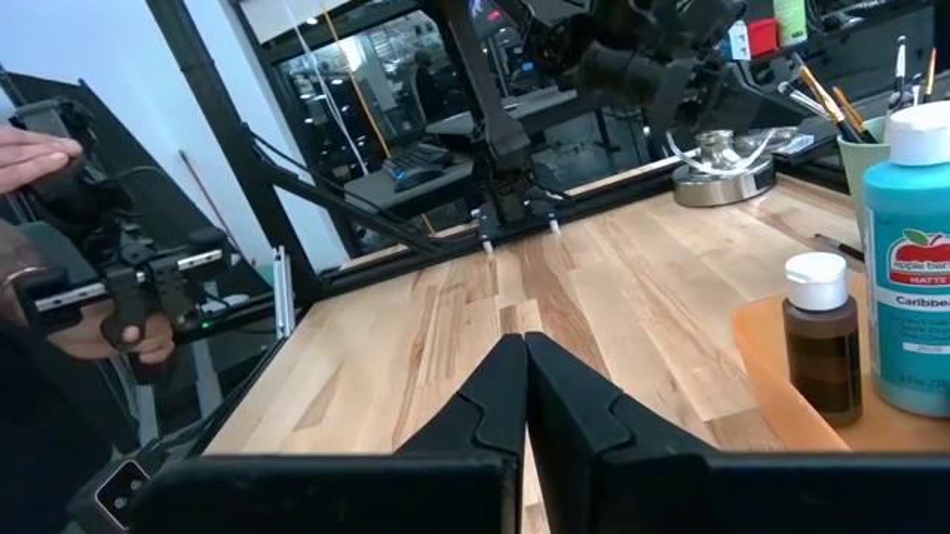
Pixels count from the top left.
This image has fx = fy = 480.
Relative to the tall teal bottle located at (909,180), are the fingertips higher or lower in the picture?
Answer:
lower
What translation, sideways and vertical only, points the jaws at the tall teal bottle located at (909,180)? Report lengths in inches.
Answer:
right: 7.2 and up: 0.6
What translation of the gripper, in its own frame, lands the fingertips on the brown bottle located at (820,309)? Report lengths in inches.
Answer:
right: 6.4, down: 2.0 and forward: 5.1
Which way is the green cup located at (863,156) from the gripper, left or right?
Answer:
right
